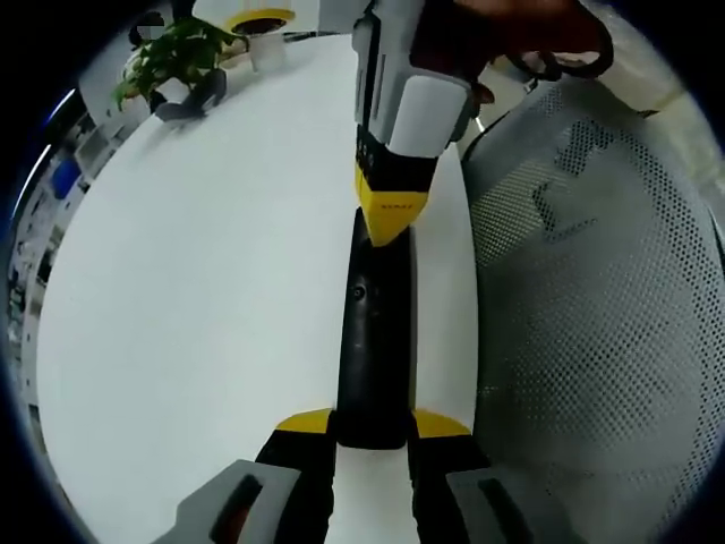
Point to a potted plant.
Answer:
(170,62)

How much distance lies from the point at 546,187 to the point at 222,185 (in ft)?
0.943

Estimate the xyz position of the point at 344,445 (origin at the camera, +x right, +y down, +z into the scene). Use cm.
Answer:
(-1.7, 8.8, 11.5)

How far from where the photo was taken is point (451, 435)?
78 mm

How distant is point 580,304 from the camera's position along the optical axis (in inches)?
3.80

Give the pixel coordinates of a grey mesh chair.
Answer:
(600,283)

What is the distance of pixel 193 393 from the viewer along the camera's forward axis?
0.404ft

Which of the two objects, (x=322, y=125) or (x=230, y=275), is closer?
(x=230, y=275)

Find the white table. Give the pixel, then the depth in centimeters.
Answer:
(203, 295), 15.0 centimeters

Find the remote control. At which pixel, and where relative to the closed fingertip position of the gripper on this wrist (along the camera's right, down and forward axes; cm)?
(374, 340), offset (0.3, -2.2, 0.7)

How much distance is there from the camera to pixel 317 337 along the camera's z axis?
0.141 m

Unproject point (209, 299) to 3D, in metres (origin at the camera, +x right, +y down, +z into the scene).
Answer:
(-0.124, 0.007, 0.149)

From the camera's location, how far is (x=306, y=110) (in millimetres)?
245

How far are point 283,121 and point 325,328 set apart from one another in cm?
27.0

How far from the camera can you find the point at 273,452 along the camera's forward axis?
0.065 metres

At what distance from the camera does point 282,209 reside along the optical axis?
0.583 ft

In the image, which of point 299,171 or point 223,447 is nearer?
point 223,447

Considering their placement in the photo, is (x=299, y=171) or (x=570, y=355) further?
(x=299, y=171)

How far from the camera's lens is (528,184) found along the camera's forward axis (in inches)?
5.49

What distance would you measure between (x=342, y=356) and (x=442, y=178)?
0.553ft

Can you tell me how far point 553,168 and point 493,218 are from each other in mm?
68
